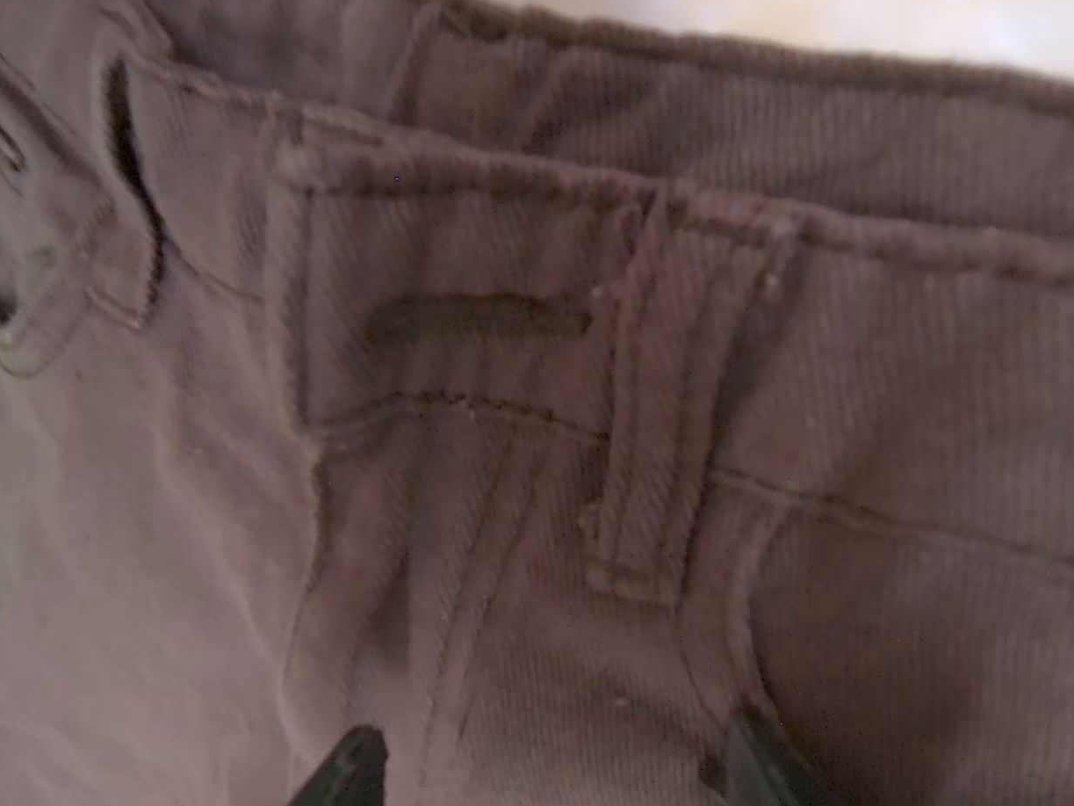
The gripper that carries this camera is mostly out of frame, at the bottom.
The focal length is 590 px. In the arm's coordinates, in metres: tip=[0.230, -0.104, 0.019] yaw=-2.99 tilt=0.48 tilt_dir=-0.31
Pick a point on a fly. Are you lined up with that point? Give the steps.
Fly: at (479, 603)
Spot straight below the gripper: (569, 745)
Offset right in the image ≈ -0.018 m
Offset up in the image ≈ 0.020 m
Image right, in the arm's axes = (cos(yaw), sin(yaw)) = (cos(-2.99), sin(-2.99)) = (-0.989, -0.151)
Image up, in the arm's axes = (-sin(yaw), cos(yaw)) = (0.151, -0.989)
Move = offset right × image right + offset up × image up = -0.018 × (-0.989, -0.151) + 0.020 × (0.151, -0.989) = (0.021, -0.017) m
Goal = tip + move = (0.230, -0.104) + (0.021, -0.017) = (0.251, -0.121) m
Distance to move = √(0.021² + (-0.017)²) = 0.027 m
Lined up (within 0.02 m)? 0.027 ≥ 0.02, so no
